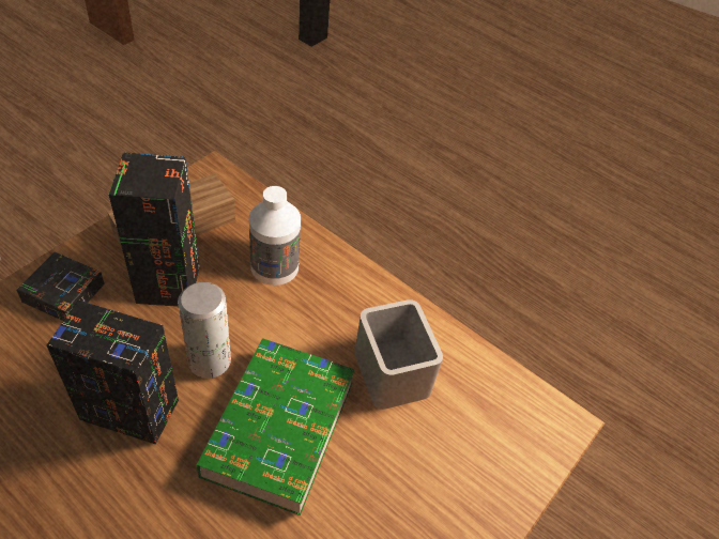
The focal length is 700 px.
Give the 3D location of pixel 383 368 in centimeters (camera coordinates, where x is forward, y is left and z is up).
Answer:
(81.2, -2.8, -11.5)

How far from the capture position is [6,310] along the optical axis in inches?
35.87

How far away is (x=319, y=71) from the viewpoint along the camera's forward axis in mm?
2879

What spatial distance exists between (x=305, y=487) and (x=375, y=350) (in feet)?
0.570

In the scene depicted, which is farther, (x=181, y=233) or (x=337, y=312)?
(x=337, y=312)

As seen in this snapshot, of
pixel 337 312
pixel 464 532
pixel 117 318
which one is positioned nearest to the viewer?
pixel 117 318

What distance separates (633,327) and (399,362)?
1.491 meters

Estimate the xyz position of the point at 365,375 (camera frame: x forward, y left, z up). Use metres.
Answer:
(0.885, -0.007, -0.134)

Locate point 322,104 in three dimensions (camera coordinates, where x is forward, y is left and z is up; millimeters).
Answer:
(2740, 145, 646)

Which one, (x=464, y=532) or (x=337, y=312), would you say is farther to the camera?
(x=337, y=312)

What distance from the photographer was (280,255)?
0.932 m

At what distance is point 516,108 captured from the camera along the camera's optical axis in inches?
111.83

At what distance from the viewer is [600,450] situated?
189.2cm

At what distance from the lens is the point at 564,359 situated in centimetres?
207.1

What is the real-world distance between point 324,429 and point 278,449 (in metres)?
0.058

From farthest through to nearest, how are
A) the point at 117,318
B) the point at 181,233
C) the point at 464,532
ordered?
the point at 181,233 → the point at 464,532 → the point at 117,318

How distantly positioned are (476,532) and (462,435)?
0.117 meters

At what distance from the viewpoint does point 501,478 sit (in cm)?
82.7

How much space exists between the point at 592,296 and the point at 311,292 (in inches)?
59.00

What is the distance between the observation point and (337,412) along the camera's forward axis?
2.700 feet

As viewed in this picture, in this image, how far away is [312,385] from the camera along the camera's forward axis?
84.3 centimetres

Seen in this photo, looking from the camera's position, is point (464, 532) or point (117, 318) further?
point (464, 532)

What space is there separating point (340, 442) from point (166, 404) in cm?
20.9
